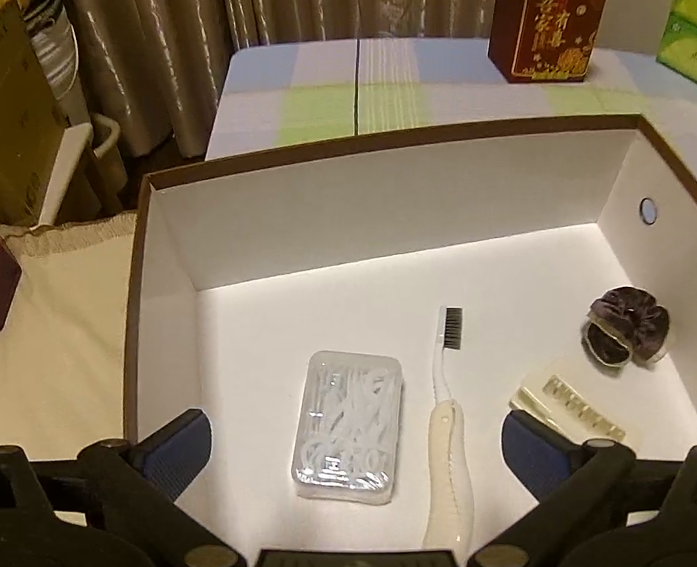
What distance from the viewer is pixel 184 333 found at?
29.2 centimetres

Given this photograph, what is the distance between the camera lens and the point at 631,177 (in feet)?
1.041

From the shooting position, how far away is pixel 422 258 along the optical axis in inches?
14.06

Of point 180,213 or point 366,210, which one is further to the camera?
point 366,210

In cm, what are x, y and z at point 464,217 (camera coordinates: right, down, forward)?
(8.0, -4.6, 33.8)

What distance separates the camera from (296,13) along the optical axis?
1259 mm

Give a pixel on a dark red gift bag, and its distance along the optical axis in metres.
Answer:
(550, 21), 0.435 metres

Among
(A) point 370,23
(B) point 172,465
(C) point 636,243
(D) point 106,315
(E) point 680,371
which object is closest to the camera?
(B) point 172,465

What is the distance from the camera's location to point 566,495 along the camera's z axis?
0.073m

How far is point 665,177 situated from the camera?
280 millimetres

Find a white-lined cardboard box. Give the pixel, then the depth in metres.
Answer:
[367,191], 0.301 metres

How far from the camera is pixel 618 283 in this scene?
0.342 meters

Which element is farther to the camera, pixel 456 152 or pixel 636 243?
pixel 636 243

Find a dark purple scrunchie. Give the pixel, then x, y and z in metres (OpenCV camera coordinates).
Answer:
(627, 331), at (0.176, 0.029, 0.278)

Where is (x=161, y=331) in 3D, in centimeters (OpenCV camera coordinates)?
(-9.7, 2.4, 24.4)

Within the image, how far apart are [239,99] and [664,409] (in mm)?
476

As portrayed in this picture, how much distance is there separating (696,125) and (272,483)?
23.33 inches

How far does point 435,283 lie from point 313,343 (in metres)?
0.095

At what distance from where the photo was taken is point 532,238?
0.367 meters

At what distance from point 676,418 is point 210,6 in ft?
4.363
